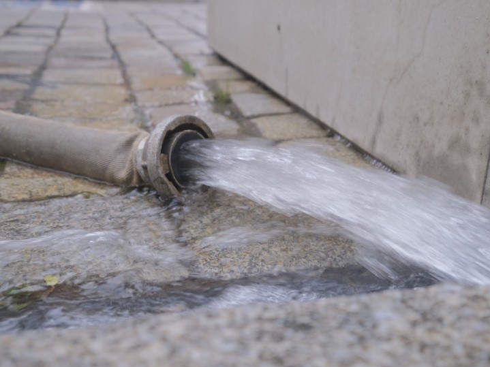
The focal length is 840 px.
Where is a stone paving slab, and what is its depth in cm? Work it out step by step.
Pixel: (80, 109)
Endpoints: (30, 108), (132, 112)
Size in the image = sqrt((132 - 30)^2 + (112 - 108)^2) = 102 px
Real size: about 16.5 cm
Depth = focal length * real size / size in the image = 840 * 16.5 / 102 = 135.9 cm
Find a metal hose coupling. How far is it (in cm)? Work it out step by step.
Pixel: (167, 152)
Endpoints: (149, 184), (189, 115)
Size in the image = sqrt((189 - 149)^2 + (184 - 115)^2) = 80 px
Real size: about 9.6 cm
Depth = focal length * real size / size in the image = 840 * 9.6 / 80 = 100.8 cm
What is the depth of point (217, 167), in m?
1.04
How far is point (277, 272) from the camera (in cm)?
85.6
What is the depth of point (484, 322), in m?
0.65
